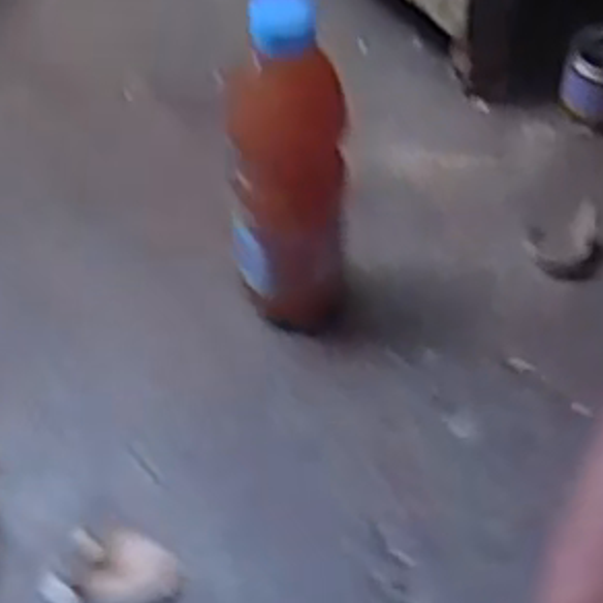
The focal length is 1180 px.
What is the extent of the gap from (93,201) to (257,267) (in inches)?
6.58

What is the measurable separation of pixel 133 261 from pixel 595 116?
0.35m

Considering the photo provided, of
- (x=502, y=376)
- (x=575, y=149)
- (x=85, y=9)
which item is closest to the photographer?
(x=502, y=376)

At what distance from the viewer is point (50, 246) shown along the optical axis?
2.639 feet

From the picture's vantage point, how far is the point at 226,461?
27.92 inches

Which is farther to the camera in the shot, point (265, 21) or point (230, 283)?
point (230, 283)

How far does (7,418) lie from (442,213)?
317 mm

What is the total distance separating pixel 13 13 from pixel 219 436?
449 mm

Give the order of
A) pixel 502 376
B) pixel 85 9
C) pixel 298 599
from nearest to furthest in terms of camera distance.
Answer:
pixel 298 599, pixel 502 376, pixel 85 9

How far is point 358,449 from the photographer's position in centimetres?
71.5

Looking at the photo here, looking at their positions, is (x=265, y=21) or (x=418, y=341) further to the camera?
(x=418, y=341)

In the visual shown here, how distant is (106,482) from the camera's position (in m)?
0.70

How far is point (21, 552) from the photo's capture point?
2.235 ft

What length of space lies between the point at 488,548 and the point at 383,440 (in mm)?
93

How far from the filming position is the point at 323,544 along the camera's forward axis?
679mm

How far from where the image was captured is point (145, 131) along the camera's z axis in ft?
2.80

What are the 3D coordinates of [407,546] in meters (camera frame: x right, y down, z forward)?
(0.061, 0.142, 0.678)

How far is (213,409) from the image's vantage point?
2.383 feet

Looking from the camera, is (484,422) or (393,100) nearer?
(484,422)

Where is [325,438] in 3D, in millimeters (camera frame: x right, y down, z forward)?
(15, 84, 718)

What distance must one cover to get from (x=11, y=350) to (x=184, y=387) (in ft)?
0.38

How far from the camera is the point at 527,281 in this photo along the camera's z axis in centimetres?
78.6

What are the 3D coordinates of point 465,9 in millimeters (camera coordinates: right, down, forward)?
(114, -202, 816)
